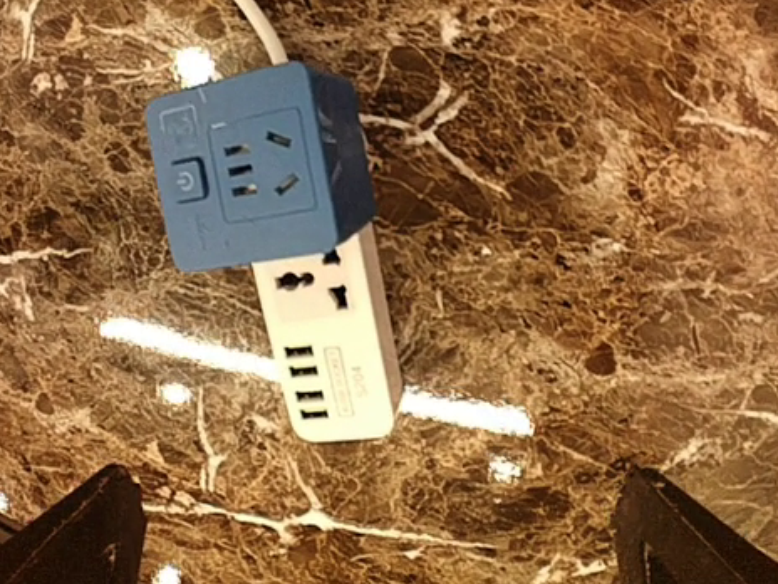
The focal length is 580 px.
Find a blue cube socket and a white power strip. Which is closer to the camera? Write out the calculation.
Blue cube socket: pixel (259, 151), depth ≈ 17.2 cm
White power strip: pixel (322, 299), depth ≈ 24.1 cm
Comparison: 17.2 < 24.1
Closer to the camera: blue cube socket
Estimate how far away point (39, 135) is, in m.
0.285
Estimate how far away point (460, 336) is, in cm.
26.5
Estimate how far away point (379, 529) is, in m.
0.289
